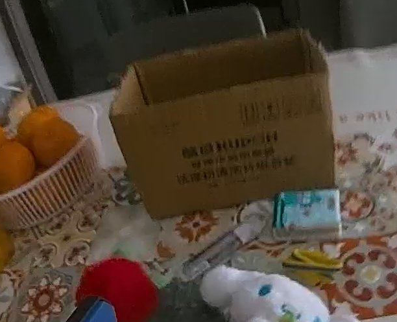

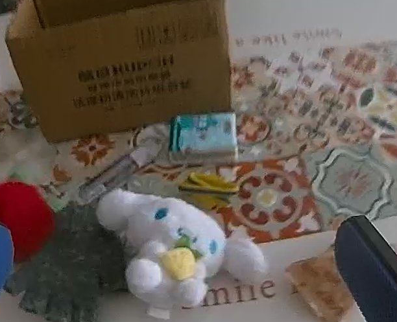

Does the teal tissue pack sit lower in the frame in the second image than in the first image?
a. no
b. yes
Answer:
a.
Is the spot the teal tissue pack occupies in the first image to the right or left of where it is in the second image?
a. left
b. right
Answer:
b.
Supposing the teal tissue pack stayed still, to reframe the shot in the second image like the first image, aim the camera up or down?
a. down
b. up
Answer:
b.
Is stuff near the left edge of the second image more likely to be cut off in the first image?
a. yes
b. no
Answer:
b.
